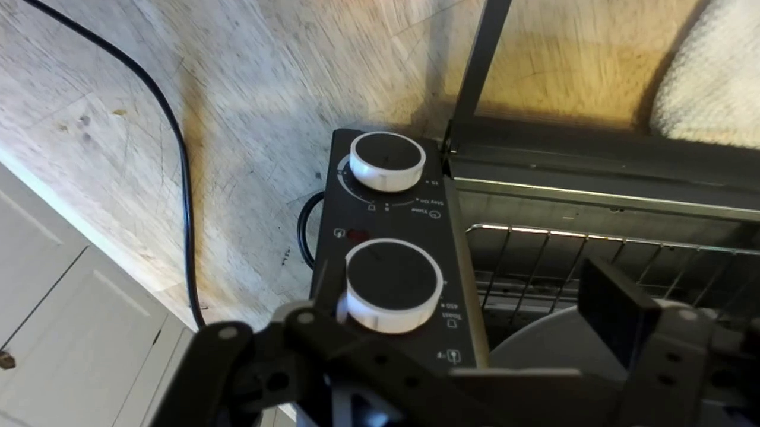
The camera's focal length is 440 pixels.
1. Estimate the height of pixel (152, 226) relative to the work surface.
0.0 inches.
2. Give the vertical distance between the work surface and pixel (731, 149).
0.9 inches.
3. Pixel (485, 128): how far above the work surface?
1.2 inches.
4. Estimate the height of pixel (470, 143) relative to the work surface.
1.1 inches.
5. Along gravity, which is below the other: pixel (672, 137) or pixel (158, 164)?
Pixel (158, 164).
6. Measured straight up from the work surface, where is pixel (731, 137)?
0.8 inches.
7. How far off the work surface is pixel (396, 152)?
2.7 inches.
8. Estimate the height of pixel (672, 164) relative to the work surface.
0.9 inches.
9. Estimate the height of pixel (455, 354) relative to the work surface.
6.9 inches.
